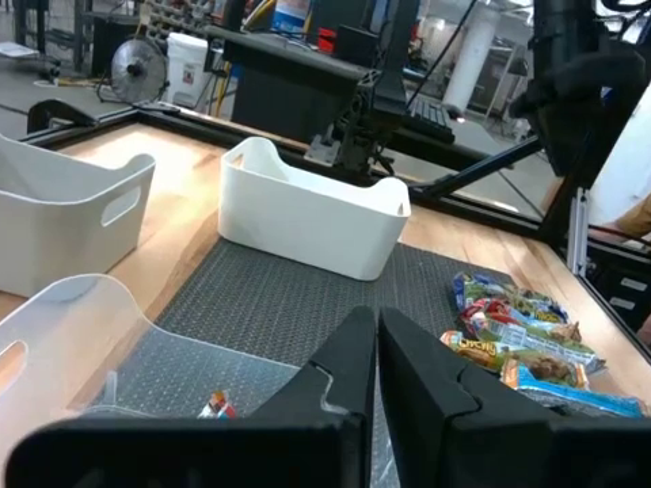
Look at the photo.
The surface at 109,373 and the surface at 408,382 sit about 24.4 cm from each other.
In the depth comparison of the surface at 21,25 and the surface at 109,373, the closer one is the surface at 109,373.
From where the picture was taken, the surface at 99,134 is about 61.9 cm away.
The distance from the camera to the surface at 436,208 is 76.7 cm.
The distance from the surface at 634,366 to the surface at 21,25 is 441.8 cm.
